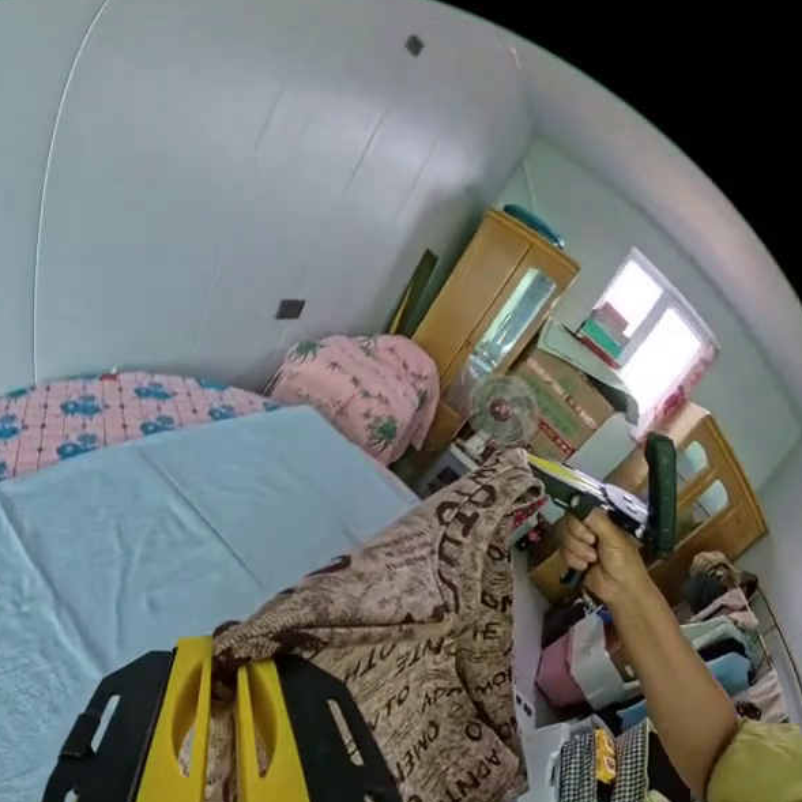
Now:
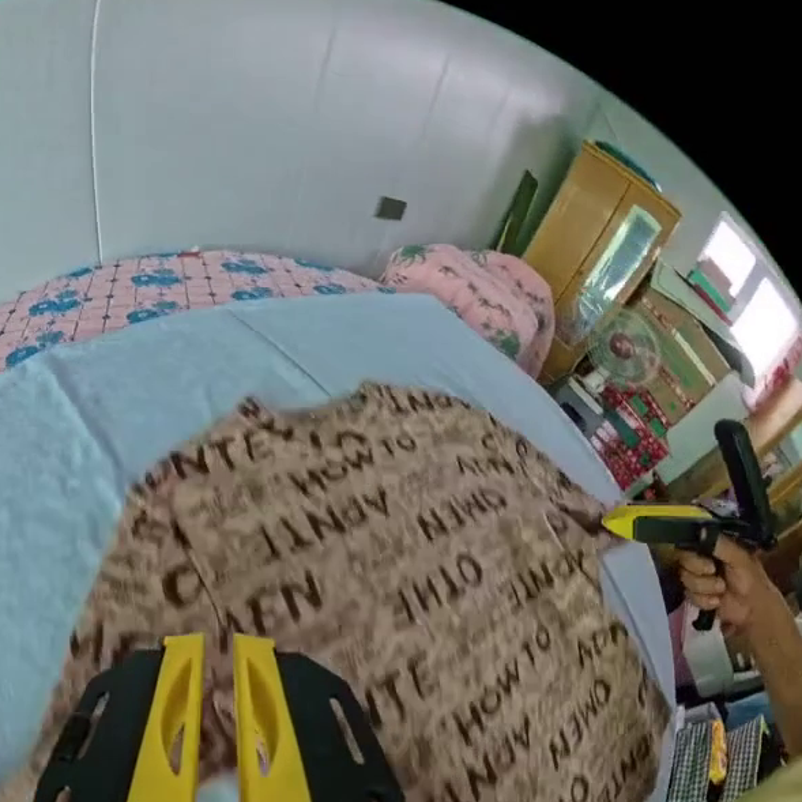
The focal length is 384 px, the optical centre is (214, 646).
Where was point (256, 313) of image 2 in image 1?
[158, 448]
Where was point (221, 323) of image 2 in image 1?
[130, 460]
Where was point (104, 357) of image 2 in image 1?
[40, 494]
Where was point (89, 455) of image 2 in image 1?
[34, 585]
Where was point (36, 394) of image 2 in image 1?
out of view
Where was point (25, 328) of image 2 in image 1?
out of view
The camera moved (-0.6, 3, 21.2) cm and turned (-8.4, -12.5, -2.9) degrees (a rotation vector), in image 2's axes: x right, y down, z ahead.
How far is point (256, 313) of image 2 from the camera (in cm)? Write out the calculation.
Same point in image 1: (158, 448)
Lens distortion: too large to triangulate
Estimated depth ≈ 56.2 cm
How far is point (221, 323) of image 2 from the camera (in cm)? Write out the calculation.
Same point in image 1: (130, 460)
Lens distortion: too large to triangulate
Estimated depth ≈ 54.1 cm
